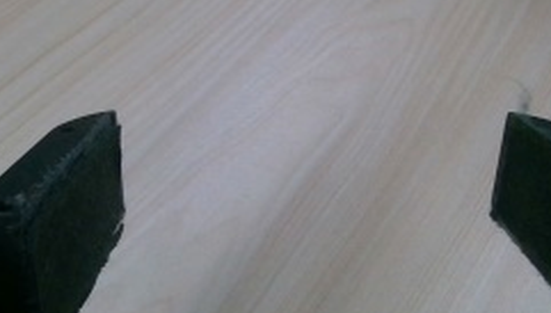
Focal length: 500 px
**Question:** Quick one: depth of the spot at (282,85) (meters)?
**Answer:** 0.244

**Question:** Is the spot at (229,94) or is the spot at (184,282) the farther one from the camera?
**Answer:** spot at (229,94)

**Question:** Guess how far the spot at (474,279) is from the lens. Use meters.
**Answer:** 0.209

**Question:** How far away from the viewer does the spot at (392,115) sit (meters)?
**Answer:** 0.239

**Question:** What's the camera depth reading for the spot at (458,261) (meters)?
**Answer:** 0.212

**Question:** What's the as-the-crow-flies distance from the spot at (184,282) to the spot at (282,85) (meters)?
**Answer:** 0.102

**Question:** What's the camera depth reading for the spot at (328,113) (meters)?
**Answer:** 0.239

